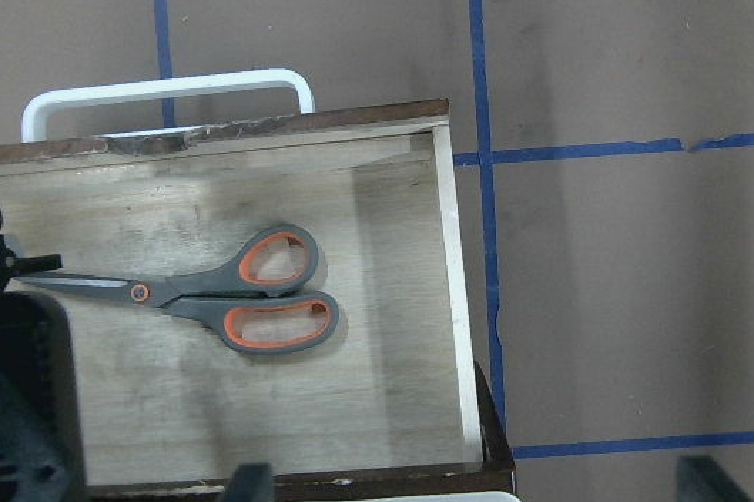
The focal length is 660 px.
fingertips to the handle seen at x=272, y=324 along approach axis - 0.252 meters
the scissors seen at x=248, y=298 lateral position vs fingertips - 0.120 meters left
left or right the handle seen at x=272, y=324 - left
camera depth of the scissors seen at x=248, y=298 - 0.408 meters
